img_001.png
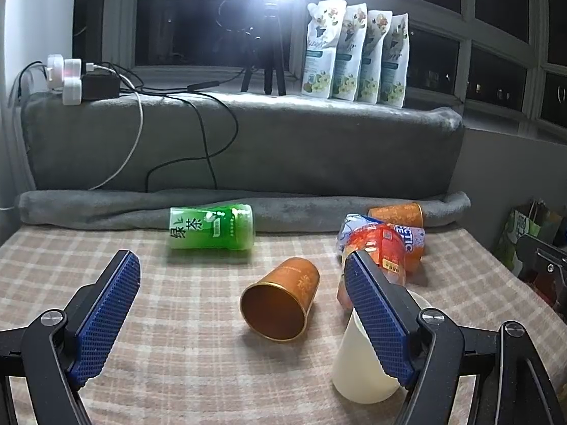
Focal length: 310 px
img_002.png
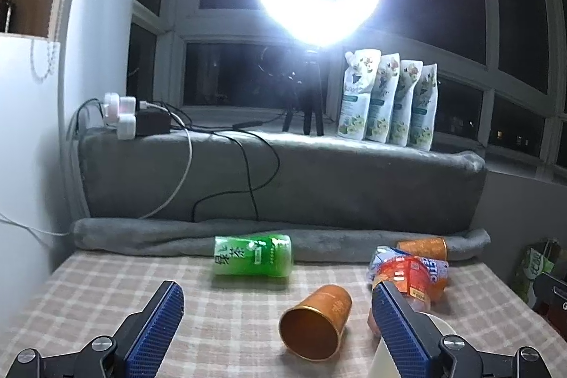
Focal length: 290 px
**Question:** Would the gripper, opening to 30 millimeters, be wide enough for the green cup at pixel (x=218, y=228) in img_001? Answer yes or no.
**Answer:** no

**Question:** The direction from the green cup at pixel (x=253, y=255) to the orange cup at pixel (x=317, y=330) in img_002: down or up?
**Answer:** down

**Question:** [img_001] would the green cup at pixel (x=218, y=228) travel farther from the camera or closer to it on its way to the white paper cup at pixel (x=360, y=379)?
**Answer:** closer

